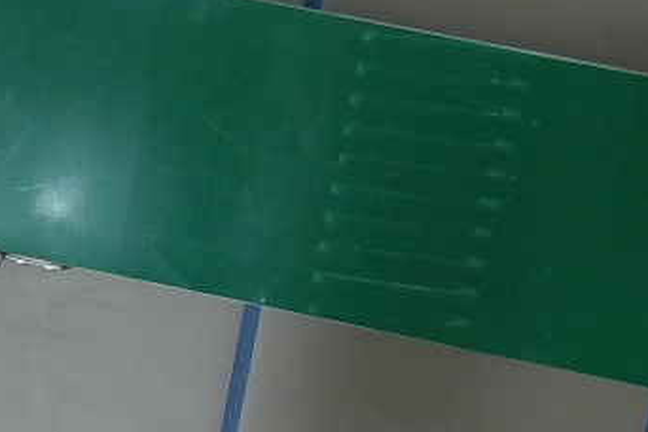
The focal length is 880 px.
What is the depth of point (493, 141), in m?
0.426
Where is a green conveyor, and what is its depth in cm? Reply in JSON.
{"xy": [474, 196], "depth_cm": 42.9}
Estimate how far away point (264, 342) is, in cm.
51.9
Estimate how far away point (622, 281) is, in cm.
42.7
